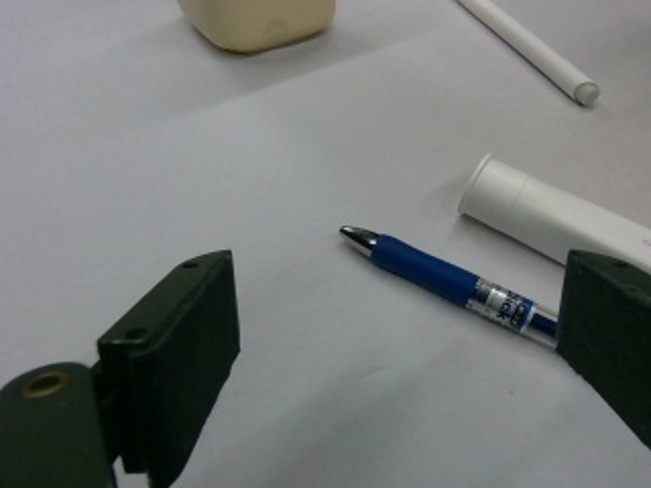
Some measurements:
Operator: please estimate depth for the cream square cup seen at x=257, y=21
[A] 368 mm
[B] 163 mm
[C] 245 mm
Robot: [C]
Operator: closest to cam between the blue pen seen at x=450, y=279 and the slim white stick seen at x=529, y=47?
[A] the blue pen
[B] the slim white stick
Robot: [A]
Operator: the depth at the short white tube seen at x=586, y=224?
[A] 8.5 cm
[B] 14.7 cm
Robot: [B]
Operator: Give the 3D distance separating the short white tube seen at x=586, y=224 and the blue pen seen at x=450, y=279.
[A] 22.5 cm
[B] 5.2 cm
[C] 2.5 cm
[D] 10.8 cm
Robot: [B]
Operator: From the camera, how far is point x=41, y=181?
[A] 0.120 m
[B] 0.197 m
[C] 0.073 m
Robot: [B]
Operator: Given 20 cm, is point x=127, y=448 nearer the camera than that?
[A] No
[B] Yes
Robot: [B]
